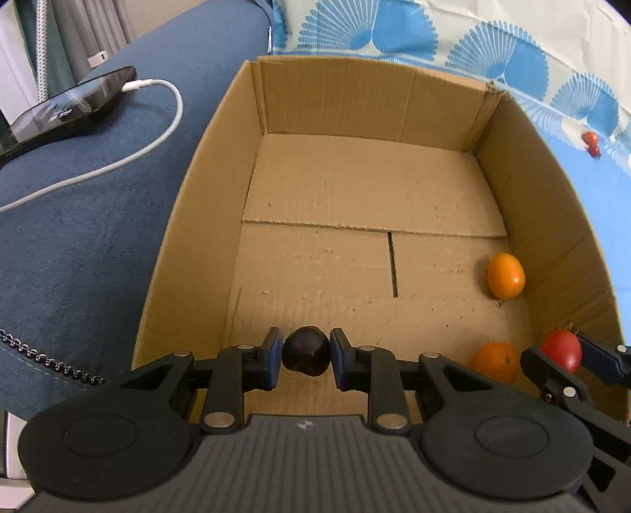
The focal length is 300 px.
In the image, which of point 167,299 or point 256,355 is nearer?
point 256,355

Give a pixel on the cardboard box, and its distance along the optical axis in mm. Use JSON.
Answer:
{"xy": [190, 221], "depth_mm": 160}

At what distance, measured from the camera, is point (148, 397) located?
6.3 cm

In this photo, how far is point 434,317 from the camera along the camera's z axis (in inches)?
8.74

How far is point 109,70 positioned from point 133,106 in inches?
4.77

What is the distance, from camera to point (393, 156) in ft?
1.00

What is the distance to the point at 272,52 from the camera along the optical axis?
457 mm

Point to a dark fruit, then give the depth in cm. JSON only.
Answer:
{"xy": [305, 350], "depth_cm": 13.2}

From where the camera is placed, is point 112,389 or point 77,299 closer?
point 112,389

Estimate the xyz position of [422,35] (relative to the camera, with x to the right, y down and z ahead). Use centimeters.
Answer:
(22.5, -44.5, 40.9)

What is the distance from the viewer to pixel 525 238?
0.23 m

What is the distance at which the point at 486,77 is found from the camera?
1.460ft

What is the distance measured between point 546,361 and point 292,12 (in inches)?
24.44

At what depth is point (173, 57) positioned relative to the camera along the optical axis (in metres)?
0.23

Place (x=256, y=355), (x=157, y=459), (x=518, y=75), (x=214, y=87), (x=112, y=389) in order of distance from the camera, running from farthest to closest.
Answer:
1. (x=518, y=75)
2. (x=214, y=87)
3. (x=256, y=355)
4. (x=112, y=389)
5. (x=157, y=459)

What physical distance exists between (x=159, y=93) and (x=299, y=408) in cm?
27.1

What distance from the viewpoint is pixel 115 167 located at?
5.24 inches

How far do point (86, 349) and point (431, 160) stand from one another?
365mm

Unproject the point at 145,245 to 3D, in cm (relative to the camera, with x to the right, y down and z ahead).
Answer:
(-11.0, -1.2, 17.6)
